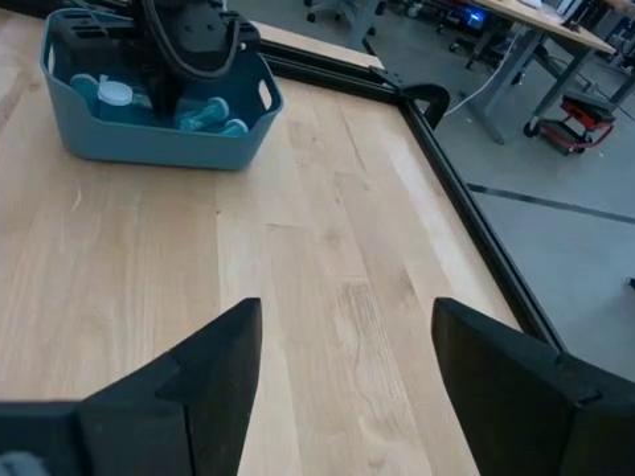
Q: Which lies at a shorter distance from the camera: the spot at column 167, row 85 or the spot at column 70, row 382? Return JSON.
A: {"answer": "spot at column 70, row 382"}
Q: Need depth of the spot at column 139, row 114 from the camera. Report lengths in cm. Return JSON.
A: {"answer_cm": 39.9}
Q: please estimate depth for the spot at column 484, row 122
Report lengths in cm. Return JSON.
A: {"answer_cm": 316.9}
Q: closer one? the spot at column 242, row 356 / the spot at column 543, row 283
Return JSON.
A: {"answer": "spot at column 242, row 356"}
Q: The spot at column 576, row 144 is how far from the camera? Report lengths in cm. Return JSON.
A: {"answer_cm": 339.6}
